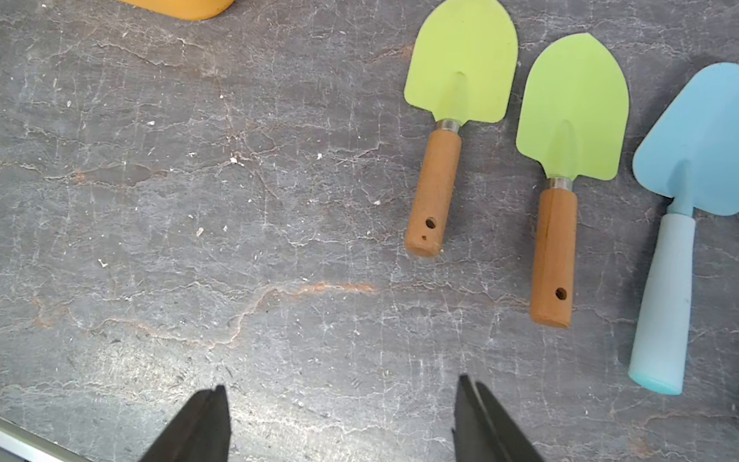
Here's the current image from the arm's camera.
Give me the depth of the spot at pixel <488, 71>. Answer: About 301 millimetres from the camera.
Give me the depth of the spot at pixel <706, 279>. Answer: About 304 millimetres from the camera.
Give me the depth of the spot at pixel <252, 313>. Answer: About 298 millimetres from the camera.
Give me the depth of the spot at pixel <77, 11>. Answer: About 312 millimetres from the camera.
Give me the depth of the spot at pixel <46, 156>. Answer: About 303 millimetres from the camera.
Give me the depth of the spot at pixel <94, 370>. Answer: About 294 millimetres from the camera.
